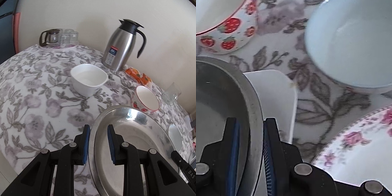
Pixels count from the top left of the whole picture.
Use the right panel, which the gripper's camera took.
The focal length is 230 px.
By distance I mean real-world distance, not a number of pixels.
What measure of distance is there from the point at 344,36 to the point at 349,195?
175 millimetres

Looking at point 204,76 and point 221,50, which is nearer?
point 204,76

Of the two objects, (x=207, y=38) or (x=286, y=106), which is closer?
(x=286, y=106)

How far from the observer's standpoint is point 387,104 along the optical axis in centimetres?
20.6

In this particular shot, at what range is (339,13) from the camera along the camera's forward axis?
0.220 meters

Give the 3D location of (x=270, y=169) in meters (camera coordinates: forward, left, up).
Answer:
(0.088, 0.008, -0.028)

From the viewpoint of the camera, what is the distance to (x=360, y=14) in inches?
8.67

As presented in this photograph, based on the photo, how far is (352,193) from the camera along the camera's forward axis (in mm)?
79

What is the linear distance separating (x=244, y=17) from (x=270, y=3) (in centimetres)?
8.4

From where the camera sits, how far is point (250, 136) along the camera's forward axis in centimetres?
11.7

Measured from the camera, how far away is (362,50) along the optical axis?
0.706 feet

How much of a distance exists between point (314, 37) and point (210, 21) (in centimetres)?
19.7

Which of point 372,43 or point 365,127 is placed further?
point 372,43

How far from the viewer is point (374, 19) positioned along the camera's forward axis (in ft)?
0.709

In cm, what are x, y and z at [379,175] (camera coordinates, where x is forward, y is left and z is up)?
(17.7, -7.2, -6.6)

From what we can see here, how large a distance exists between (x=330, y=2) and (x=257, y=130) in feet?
0.512

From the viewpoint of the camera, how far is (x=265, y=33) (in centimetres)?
29.4

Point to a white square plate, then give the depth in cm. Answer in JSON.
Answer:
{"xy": [277, 98], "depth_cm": 21.5}
